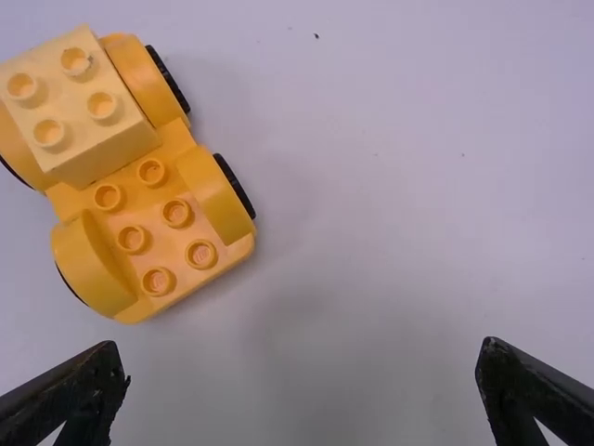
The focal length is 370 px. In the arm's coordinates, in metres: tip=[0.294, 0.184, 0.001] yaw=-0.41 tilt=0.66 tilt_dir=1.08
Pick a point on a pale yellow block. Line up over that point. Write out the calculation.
Pale yellow block: at (79, 106)
Going straight down, the gripper lands at: (294, 344)
Offset right in the image: about -0.064 m
Offset up in the image: about 0.071 m
Image right, in the arm's axes = (cos(yaw), sin(yaw)) = (cos(-0.41), sin(-0.41)) = (0.917, -0.399)
Image up, in the arm's axes = (-sin(yaw), cos(yaw)) = (0.399, 0.917)
Move = offset right * image right + offset up * image up = -0.064 * (0.917, -0.399) + 0.071 * (0.399, 0.917) = (-0.030, 0.091) m
Target = tip + move = (0.294, 0.184) + (-0.030, 0.091) = (0.264, 0.275) m
Length of the move = sqrt((-0.030)^2 + 0.091^2) = 0.096 m
Lined up already (within 0.02 m)? 0.096 >= 0.02, so no
